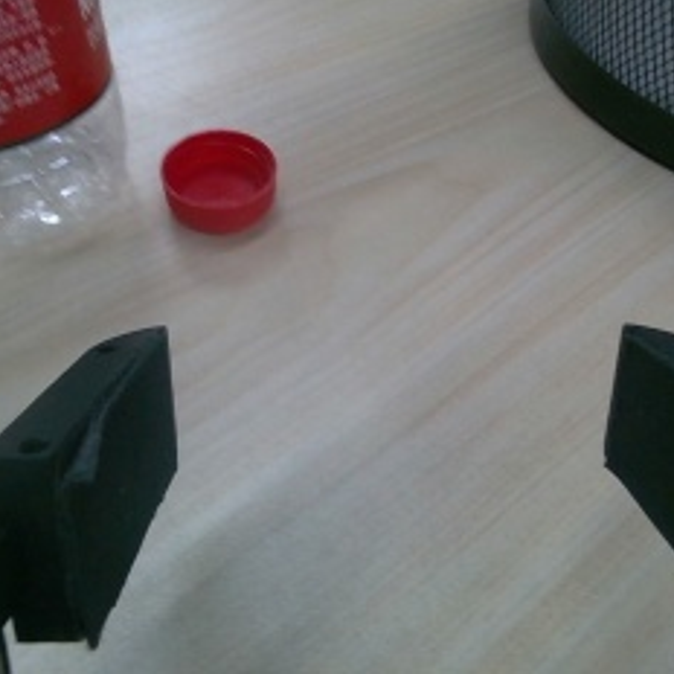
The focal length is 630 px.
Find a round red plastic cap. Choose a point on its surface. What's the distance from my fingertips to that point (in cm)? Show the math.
Where the fingertips would meet: at (385, 367), depth ≈ 11.4 cm
Round red plastic cap: at (216, 169), depth ≈ 19.2 cm
Ahead = object depth - fingertip depth = 19.2 - 11.4 = 7.8 cm
Right of the fingertips ≈ -4.5 cm
Down from the fingertips ≈ -5.5 cm
Total distance = √(ahead² + right² + down²) = √(7.8² + (-4.5)² + (-5.5)²) = 10.6 cm
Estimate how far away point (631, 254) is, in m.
0.189
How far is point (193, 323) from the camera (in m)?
0.163
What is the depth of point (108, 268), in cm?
17.1
